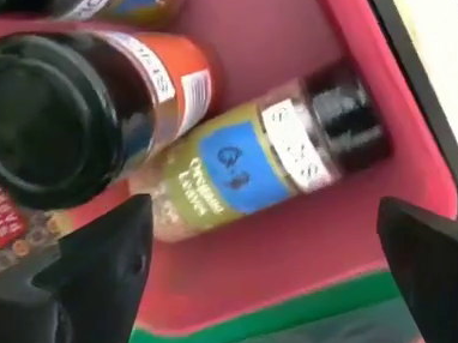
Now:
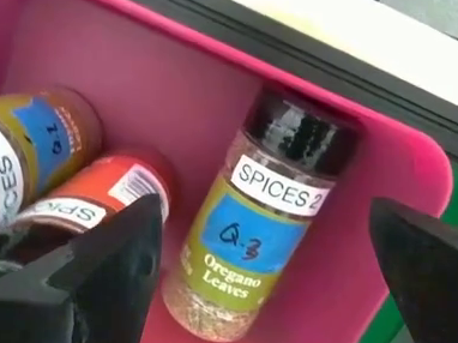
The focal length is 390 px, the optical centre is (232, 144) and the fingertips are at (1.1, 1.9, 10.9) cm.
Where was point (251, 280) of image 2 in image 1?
[216, 204]
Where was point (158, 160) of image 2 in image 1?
[219, 69]
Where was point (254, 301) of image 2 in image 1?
[203, 223]
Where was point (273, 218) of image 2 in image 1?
[273, 169]
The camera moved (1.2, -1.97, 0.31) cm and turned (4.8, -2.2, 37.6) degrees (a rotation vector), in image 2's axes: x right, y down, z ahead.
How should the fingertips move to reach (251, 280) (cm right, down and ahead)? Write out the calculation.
Match in image 1: (216, 204)
Lens distortion: small
With the camera's turn undone = (216, 204) rotated by (-4.8, 2.2, -37.6) degrees = (281, 228)
Disparity in y = 228 - 280 = -52 px
Pixels from centre = 228 - 144 = 84 px
Depth = (focal length × move down - pixels from centre × move ahead) / disparity = (390 × (-1.97) - 84 × 0.31) / (-52) = (-768.3 - 26.04) / (-52) = -794.34 / (-52) = 15.3 cm
Right of the camera = (x - centre x) × depth / focal length = (251 - 232) × 15.3 / 390 = 0.7 cm
Down from the camera = (y - centre y) × depth / focal length = (280 - 144) × 15.3 / 390 = 5.3 cm
Offset = (right, down, depth) - fingertips = (0.7, 5.3, 15.3) - (1.1, 1.9, 10.9) = (-0.4, 3.4, 4.4) cm
Is that point where the fingertips would close? no
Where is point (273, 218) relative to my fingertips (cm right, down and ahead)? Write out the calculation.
Match in image 1: (273, 169)
Lens distortion: small
With the camera's turn undone = (273, 169) rotated by (-4.8, 2.2, -37.6) degrees = (305, 165)
Disparity in y = 165 - 218 = -53 px
Pixels from centre = 165 - 144 = 21 px
Depth = (focal length × move down - pixels from centre × move ahead) / disparity = (390 × (-1.97) - 21 × 0.31) / (-53) = (-768.3 - 6.51) / (-53) = -774.81 / (-53) = 14.6 cm
Right of the camera = (x - centre x) × depth / focal length = (273 - 232) × 14.6 / 390 = 1.5 cm
Down from the camera = (y - centre y) × depth / focal length = (218 - 144) × 14.6 / 390 = 2.8 cm
Offset = (right, down, depth) - fingertips = (1.5, 2.8, 14.6) - (1.1, 1.9, 10.9) = (0.4, 0.9, 3.7) cm
Is that point where the fingertips would close? no
